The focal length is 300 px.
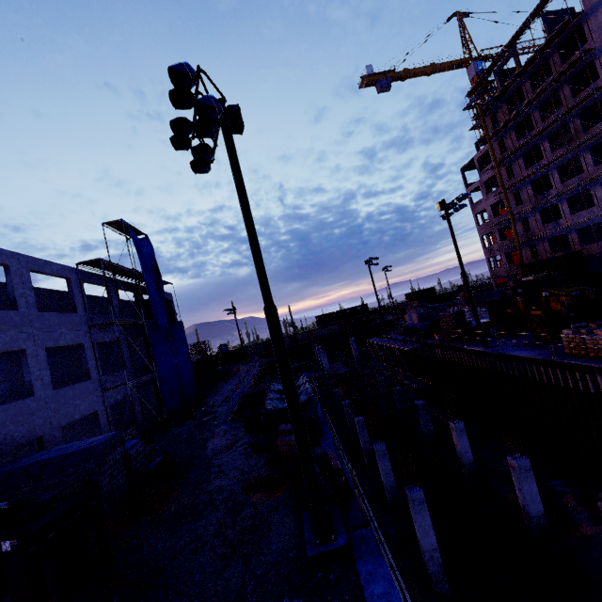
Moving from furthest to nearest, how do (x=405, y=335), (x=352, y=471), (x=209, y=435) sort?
1. (x=405, y=335)
2. (x=209, y=435)
3. (x=352, y=471)

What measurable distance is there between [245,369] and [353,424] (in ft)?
75.4

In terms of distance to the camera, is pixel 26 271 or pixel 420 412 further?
pixel 420 412

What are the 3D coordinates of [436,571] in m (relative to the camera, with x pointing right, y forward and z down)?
(5.79, 12.83, 11.53)

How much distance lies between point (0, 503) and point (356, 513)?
866 cm

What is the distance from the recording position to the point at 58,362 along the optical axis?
20844mm

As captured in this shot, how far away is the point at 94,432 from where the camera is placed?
74.2 ft

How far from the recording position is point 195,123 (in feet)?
24.0

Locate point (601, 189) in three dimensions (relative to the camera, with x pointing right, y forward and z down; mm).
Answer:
(32699, 32750, -12128)

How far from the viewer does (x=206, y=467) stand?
1295cm

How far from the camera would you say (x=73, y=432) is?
20.7 meters

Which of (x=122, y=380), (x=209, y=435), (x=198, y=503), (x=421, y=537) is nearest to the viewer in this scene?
(x=198, y=503)

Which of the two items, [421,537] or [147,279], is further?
[147,279]

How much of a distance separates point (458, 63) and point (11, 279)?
79.9 metres

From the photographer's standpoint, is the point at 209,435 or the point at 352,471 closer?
the point at 352,471

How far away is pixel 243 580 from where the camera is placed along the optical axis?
21.8ft

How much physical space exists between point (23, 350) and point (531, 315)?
28.4 metres

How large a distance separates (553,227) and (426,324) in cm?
2427

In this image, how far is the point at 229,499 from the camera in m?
10.2

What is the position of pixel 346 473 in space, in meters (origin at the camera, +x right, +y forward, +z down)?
(1.50, 9.87, 5.66)

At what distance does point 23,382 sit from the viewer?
17781mm

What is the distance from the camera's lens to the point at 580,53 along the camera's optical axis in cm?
3008

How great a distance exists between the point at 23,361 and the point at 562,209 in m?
53.1
